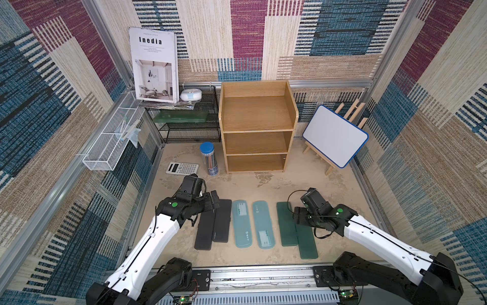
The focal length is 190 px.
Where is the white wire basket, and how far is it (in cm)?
(104, 155), 71.3 cm
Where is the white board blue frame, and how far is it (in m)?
(343, 140), 0.892 m
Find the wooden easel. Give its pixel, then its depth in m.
(359, 108), 0.884 m
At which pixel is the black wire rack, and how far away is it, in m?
(196, 125), 1.182 m
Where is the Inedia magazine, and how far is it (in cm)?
(155, 53), 77.5 cm
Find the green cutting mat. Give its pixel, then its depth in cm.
(163, 116), 101.3 cm
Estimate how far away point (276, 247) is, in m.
0.83
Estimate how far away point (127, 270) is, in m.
0.41
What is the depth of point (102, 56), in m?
0.78
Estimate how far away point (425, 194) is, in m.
0.71
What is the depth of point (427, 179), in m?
0.71
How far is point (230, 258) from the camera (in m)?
0.81
